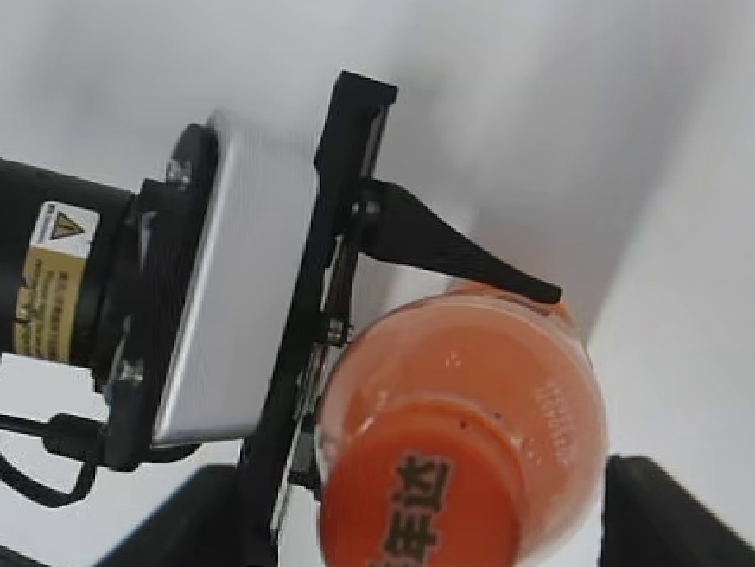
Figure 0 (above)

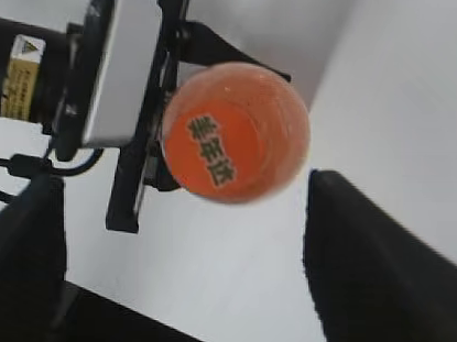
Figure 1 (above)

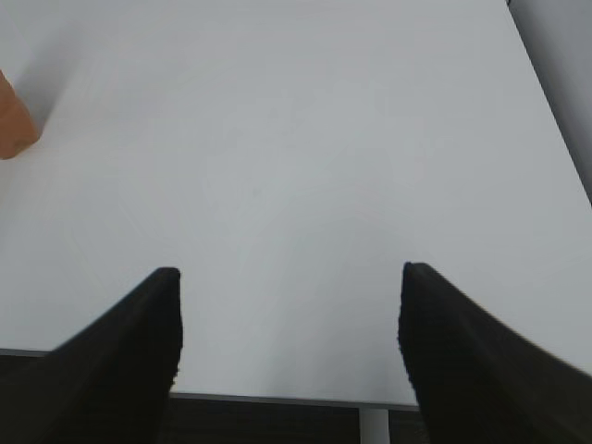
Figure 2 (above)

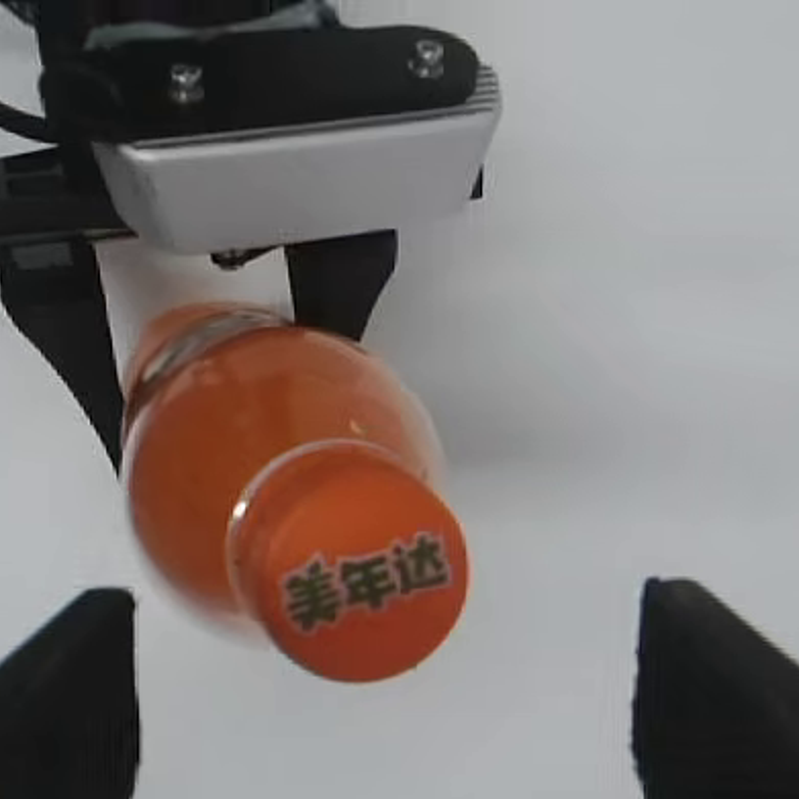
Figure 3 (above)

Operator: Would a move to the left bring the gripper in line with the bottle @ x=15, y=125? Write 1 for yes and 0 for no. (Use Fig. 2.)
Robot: 1
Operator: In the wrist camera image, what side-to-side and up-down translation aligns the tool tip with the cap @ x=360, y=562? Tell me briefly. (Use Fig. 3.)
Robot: You'd go 0.4 cm left and 0.6 cm up.
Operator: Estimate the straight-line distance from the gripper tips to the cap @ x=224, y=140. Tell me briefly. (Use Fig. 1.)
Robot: About 4.2 cm.
